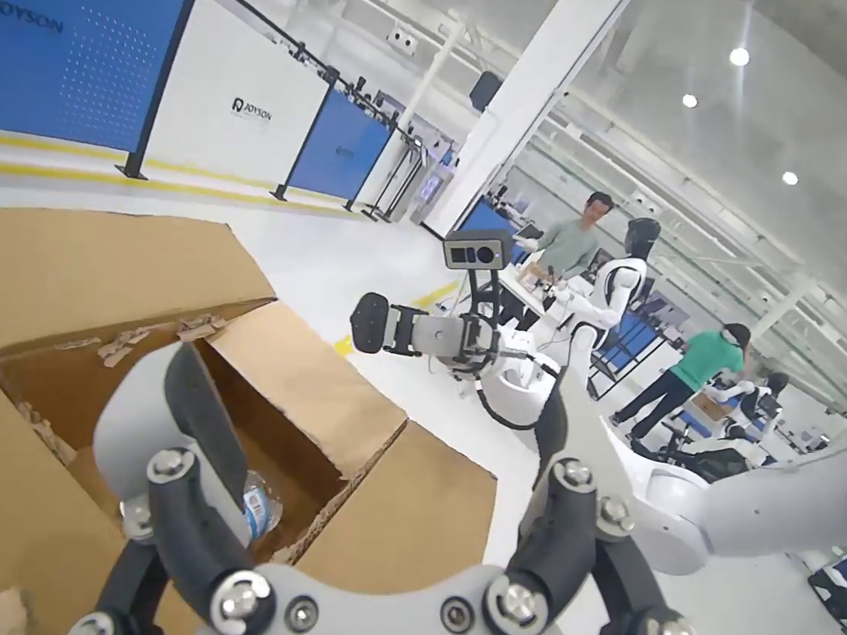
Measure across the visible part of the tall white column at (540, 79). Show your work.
True span ≈ 71.4 cm
Edge pixels: (517, 62), (559, 93)
Apparent span = √((559 - 517)² + (93 - 62)²) = 52 px
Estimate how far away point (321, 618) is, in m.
0.061
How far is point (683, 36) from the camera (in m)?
4.347
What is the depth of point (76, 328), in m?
0.279
